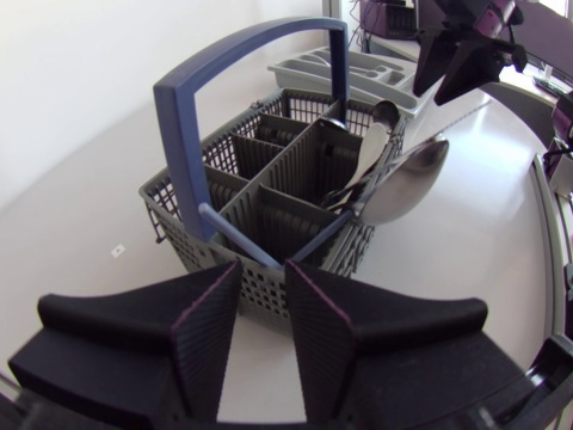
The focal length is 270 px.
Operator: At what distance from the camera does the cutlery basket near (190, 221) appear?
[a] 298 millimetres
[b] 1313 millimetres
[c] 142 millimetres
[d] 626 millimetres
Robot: [c] 142 millimetres
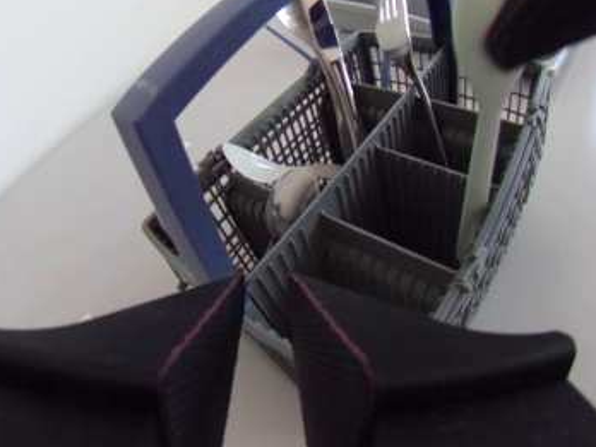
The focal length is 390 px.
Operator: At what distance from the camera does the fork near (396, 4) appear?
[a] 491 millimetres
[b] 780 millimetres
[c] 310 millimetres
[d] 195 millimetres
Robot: [d] 195 millimetres
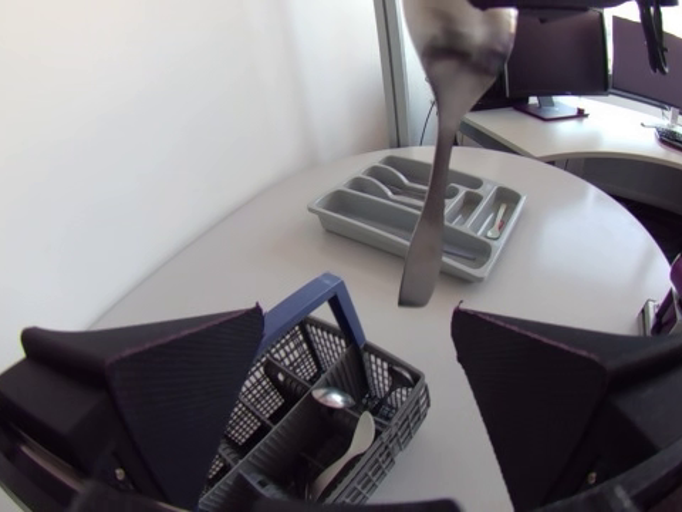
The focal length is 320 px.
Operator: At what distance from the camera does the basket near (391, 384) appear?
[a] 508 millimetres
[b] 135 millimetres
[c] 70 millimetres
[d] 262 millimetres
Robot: [d] 262 millimetres
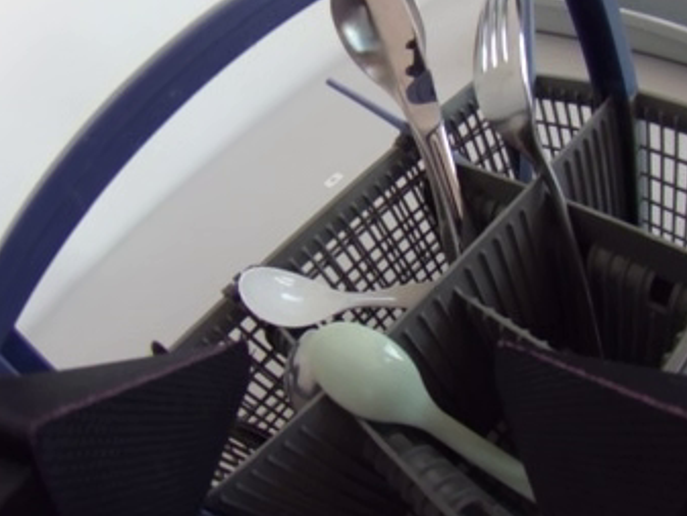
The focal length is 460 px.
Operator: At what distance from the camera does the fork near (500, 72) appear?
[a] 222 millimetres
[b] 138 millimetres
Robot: [b] 138 millimetres
